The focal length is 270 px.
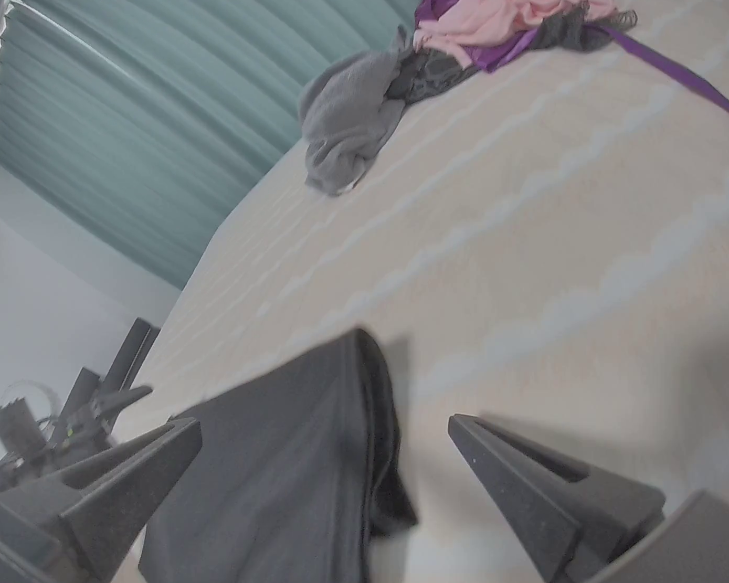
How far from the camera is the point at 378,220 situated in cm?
23.7

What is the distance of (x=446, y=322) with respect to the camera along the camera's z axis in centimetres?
13.9

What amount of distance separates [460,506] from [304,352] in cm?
14.7

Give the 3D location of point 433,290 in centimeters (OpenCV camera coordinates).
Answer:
(4.0, 0.0, 15.6)

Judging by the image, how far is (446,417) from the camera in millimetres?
111

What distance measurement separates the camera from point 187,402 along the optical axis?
32.0 centimetres

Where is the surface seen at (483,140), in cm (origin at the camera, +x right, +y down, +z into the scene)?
(9.8, -11.8, 19.5)

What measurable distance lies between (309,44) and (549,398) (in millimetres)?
1593

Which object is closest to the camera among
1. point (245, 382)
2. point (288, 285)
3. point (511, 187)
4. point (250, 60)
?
point (511, 187)

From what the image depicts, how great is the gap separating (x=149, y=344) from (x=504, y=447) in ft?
8.89

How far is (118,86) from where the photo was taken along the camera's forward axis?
0.95m

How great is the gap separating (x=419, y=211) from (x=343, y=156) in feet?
0.49

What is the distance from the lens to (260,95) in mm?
1191

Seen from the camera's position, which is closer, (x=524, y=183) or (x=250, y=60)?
(x=524, y=183)

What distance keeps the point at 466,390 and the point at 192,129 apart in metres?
1.87

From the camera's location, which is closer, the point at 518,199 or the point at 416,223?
the point at 518,199

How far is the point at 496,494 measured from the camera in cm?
6.6

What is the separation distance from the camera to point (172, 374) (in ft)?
1.48

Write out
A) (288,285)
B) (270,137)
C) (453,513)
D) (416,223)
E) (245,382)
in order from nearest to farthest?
(453,513)
(416,223)
(245,382)
(288,285)
(270,137)

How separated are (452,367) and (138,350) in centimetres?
264.8

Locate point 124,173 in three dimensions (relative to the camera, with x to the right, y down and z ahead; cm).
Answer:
(-169.8, -86.6, 139.0)

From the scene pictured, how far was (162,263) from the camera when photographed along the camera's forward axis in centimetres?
206.2

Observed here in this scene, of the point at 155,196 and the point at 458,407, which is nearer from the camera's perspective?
the point at 458,407
